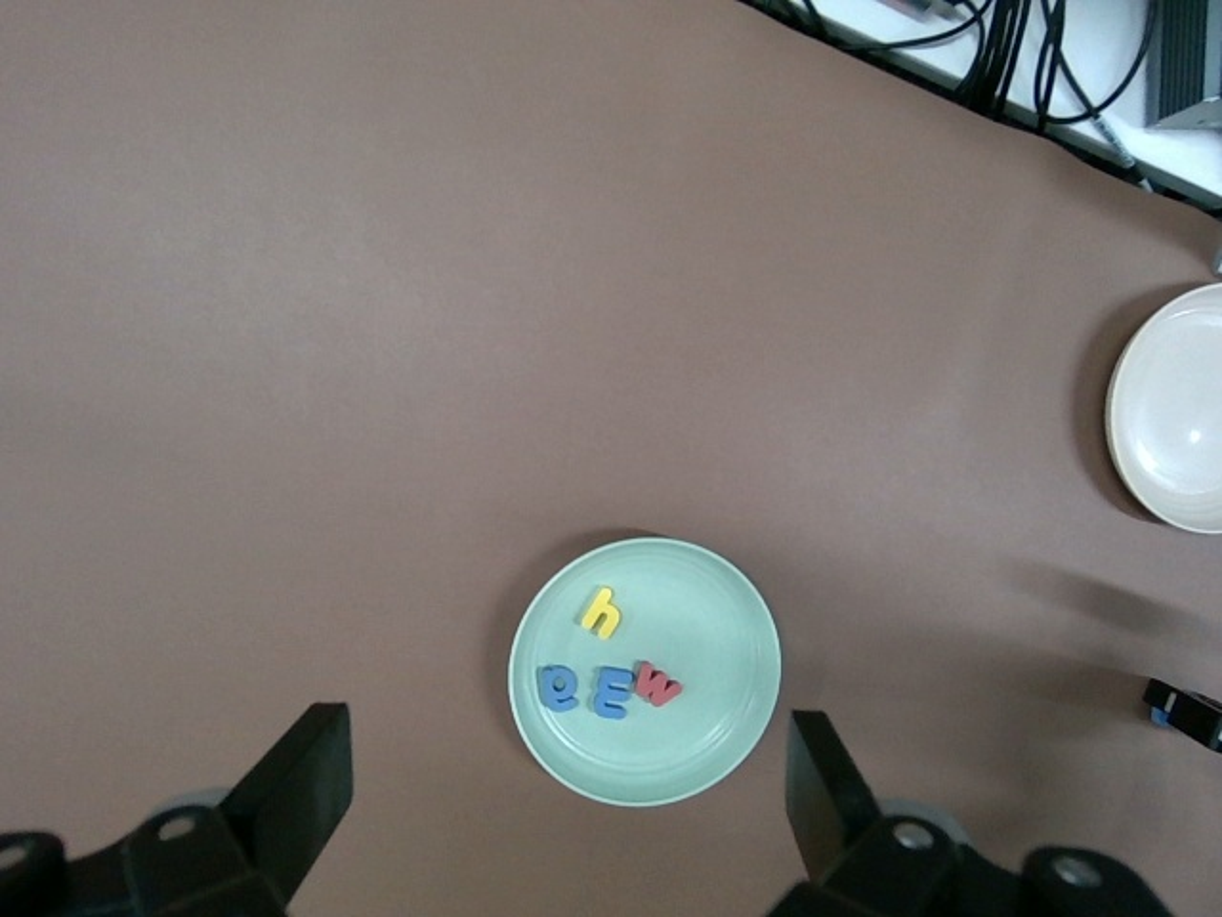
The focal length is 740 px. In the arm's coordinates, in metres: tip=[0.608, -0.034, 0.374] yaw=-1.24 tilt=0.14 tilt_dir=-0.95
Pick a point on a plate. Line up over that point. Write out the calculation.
Plate: pixel (646, 740)
Spot straight below the gripper: (532, 529)
Offset right in the picture ~ 0.080 m
Offset up in the picture ~ -0.163 m
Picture right, in the arm's axes = (cos(yaw), sin(yaw)) = (cos(-1.24), sin(-1.24)) = (0.325, -0.946)
Picture up, in the arm's axes = (-sin(yaw), cos(yaw)) = (0.946, 0.325)
Move = offset right * picture right + offset up * picture up = 0.080 * (0.325, -0.946) + (-0.163) * (0.946, 0.325) = (-0.128, -0.129) m
Goal = tip + move = (0.608, -0.034) + (-0.128, -0.129) = (0.480, -0.163) m
Distance to move = sqrt((-0.128)**2 + (-0.129)**2) = 0.182 m
Already lined up (within 0.02 m)? 0.182 >= 0.02, so no
